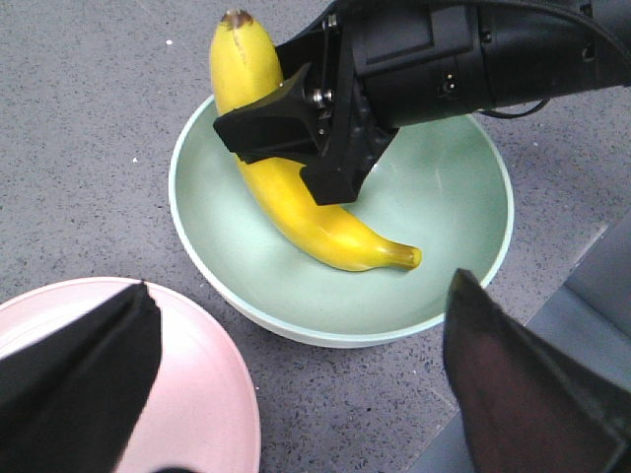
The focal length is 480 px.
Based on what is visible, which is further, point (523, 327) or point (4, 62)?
point (4, 62)

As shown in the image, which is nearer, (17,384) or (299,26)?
(17,384)

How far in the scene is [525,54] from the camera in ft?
0.616

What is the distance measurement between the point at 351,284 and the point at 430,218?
2.74 inches

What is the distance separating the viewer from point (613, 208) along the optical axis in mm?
406

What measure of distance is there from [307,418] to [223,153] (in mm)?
178

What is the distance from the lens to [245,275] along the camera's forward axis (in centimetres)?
31.0

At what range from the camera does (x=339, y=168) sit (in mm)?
191

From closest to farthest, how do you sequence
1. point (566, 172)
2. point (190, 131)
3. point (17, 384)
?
point (17, 384), point (190, 131), point (566, 172)

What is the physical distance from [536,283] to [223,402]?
9.41 inches

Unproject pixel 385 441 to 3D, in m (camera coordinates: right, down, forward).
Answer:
(0.042, 0.138, 0.296)

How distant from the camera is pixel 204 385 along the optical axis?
29.4cm

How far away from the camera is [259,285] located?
1.020 feet

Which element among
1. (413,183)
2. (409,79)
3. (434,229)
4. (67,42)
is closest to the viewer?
(409,79)

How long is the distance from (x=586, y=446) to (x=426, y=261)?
9.68 inches

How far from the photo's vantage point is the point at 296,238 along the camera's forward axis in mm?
316

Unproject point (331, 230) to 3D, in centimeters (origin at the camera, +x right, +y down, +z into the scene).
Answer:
(1.0, 1.0, 31.0)

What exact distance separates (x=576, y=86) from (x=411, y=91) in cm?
6.4

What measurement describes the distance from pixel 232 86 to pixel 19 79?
287 mm

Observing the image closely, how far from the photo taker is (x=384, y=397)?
1.016 ft

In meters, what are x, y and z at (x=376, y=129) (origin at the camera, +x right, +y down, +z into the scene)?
(0.027, -0.039, 0.222)

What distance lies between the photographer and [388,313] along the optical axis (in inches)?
11.23
